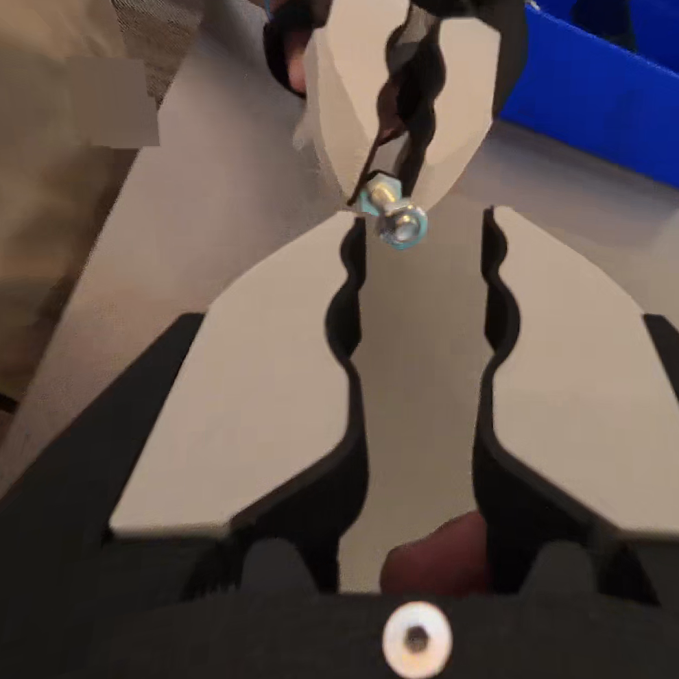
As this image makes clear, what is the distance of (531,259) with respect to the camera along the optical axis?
0.10 metres

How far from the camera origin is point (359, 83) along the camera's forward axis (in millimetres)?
166

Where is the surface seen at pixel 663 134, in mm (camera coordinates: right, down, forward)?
(260, -165, 386)

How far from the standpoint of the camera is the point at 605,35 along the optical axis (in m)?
0.41

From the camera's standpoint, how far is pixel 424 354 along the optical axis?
12.84 inches

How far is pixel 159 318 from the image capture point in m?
0.29

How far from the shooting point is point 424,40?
0.19m

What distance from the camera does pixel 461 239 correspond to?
1.190ft

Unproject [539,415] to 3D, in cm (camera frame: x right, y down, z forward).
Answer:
(2.8, 1.0, 7.5)

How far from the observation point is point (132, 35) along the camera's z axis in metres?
1.26

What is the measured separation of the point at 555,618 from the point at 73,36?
14.13 inches

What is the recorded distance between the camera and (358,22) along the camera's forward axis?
0.559ft

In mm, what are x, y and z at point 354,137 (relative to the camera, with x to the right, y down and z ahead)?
(6, -64, 164)
